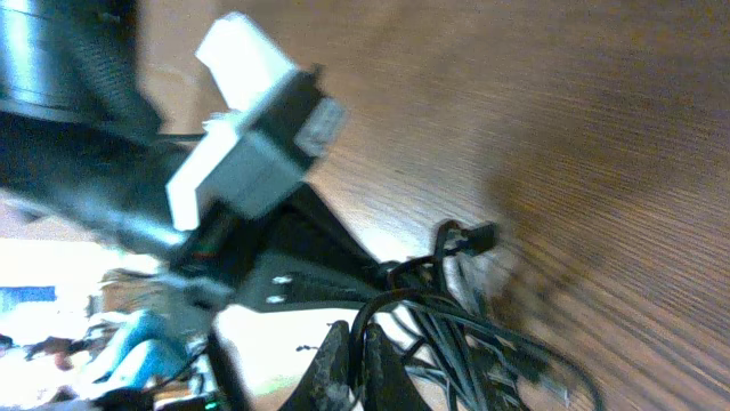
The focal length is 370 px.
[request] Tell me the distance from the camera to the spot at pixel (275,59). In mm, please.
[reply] Approx. 134 millimetres
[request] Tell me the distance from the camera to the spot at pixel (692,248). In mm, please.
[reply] Approx. 148 millimetres
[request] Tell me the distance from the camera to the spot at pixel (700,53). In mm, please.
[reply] Approx. 153 millimetres
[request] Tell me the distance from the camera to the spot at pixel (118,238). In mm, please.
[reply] Approx. 162 millimetres
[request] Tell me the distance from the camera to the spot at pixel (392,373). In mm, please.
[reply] Approx. 66 millimetres
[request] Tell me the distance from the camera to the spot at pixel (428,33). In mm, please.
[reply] Approx. 278 millimetres
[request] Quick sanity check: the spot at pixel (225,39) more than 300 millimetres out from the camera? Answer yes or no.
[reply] No
